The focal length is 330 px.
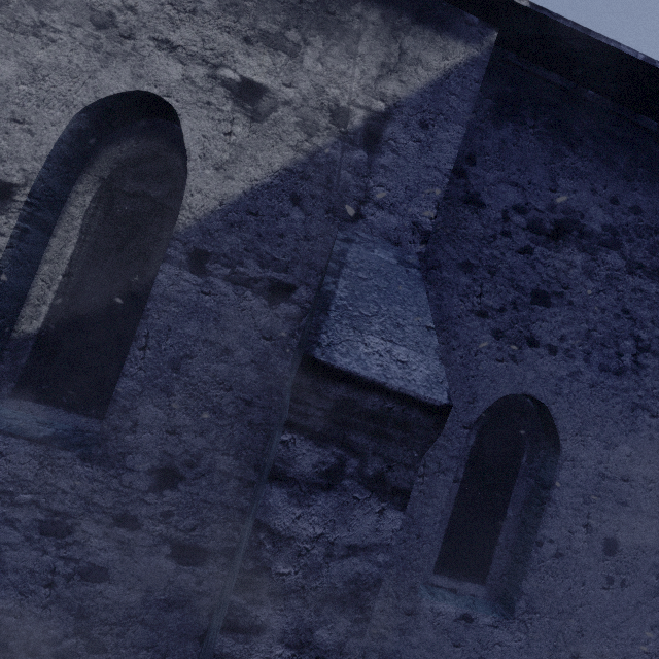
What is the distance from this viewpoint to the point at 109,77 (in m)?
2.48

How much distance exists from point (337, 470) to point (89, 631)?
2.54 meters

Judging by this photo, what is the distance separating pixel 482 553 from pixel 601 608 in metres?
1.25

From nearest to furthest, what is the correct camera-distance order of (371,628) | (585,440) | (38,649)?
(38,649) < (371,628) < (585,440)

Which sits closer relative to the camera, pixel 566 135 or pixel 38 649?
pixel 38 649

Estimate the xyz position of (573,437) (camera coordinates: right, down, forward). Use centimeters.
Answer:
(241, 107, 327)

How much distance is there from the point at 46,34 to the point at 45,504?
343 cm

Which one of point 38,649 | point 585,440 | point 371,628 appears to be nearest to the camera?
point 38,649

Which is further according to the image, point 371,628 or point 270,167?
point 371,628

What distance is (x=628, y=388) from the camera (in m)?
3.35

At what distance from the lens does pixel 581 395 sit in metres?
3.29

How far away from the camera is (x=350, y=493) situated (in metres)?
1.44

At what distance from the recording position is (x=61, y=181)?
8.59 feet

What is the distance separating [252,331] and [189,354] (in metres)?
0.50

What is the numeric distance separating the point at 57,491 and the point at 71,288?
5.11 ft

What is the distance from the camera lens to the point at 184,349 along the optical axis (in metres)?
2.50

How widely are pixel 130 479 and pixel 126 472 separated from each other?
61 millimetres

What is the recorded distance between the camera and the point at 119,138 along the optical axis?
2.80 metres

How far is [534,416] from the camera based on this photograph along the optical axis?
3.44m

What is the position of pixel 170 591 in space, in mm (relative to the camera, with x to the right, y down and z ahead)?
(-1180, 1943, 2443)

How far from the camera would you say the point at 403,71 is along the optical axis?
9.06 ft

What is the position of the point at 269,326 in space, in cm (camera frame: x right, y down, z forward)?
(-47, -2, 258)

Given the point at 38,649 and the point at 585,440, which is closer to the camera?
the point at 38,649
